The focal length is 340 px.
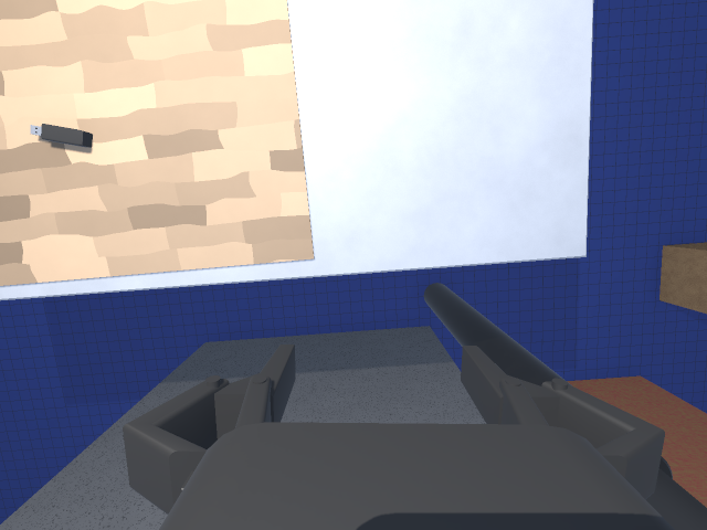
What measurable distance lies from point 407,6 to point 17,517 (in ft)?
2.822

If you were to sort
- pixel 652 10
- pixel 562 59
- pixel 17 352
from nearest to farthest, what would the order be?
pixel 562 59, pixel 652 10, pixel 17 352

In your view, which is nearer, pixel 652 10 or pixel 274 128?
pixel 274 128

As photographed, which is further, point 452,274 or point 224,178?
point 452,274

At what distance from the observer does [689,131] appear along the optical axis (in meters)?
1.127

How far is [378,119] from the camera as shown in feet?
1.076

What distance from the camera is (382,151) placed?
333 mm

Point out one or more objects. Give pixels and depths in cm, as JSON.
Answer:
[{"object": "plug", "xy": [63, 135], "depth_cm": 31.4}]

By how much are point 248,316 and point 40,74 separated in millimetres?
969

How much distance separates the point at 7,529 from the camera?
502 mm

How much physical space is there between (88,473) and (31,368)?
940 mm

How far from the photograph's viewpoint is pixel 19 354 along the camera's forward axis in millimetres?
1233

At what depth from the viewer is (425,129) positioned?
0.330m

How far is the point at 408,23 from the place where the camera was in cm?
31.5

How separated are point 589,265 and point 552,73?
3.577 ft

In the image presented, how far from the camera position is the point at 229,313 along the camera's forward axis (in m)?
1.213

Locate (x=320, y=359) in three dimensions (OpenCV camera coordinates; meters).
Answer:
(-0.096, 0.277, 1.010)

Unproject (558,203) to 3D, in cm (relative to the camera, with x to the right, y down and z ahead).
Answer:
(20.3, -6.1, 34.1)
